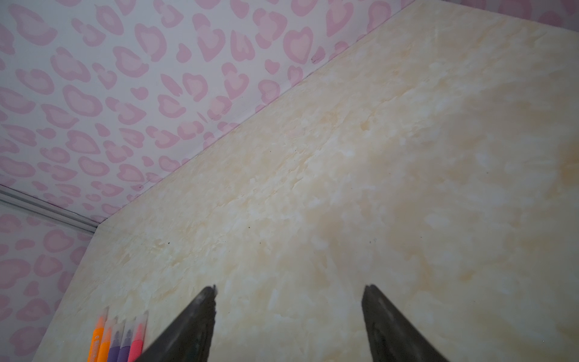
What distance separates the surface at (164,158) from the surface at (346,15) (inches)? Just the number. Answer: 24.0
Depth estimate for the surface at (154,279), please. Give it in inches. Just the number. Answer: 15.5
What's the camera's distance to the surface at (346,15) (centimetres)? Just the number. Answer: 46.3
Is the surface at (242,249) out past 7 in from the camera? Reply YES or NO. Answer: YES
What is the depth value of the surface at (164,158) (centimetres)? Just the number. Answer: 62.1
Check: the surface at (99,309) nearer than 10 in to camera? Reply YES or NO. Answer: NO
